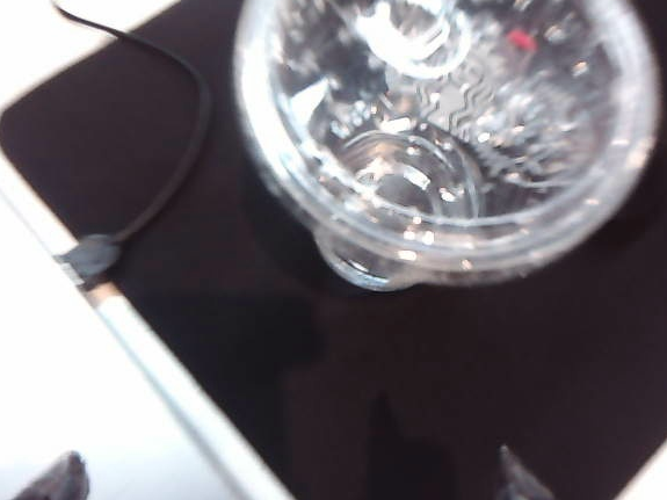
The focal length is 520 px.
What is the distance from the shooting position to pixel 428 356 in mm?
210

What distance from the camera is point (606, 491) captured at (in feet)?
0.66

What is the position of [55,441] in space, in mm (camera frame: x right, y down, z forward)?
(-93, 64, 177)

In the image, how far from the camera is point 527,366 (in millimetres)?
212

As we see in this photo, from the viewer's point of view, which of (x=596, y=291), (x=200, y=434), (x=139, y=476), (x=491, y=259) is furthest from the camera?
(x=596, y=291)

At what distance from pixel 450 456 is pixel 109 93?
20.4 centimetres

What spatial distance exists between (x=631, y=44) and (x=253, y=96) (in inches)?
3.54

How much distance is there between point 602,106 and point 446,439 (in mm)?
135

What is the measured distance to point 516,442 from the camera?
204mm

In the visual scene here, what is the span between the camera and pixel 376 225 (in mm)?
110

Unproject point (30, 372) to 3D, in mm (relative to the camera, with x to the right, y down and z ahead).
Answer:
(-104, 42, 182)

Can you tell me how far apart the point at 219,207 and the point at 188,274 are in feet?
0.10

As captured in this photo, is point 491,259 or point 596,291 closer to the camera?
point 491,259

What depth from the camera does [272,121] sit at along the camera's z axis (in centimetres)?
11.3

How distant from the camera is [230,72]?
0.23 metres

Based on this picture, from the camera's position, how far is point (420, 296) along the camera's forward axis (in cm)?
21.6

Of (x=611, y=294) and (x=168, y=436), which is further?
(x=611, y=294)

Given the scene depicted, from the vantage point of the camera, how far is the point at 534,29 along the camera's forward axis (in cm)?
12.6

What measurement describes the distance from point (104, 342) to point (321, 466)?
9.1cm

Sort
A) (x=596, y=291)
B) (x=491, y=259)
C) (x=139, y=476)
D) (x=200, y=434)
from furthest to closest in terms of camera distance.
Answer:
(x=596, y=291), (x=200, y=434), (x=139, y=476), (x=491, y=259)

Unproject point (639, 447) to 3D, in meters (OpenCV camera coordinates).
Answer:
(0.122, 0.078, 0.207)

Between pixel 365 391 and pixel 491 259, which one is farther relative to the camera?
pixel 365 391

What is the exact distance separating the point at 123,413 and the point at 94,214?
0.266ft
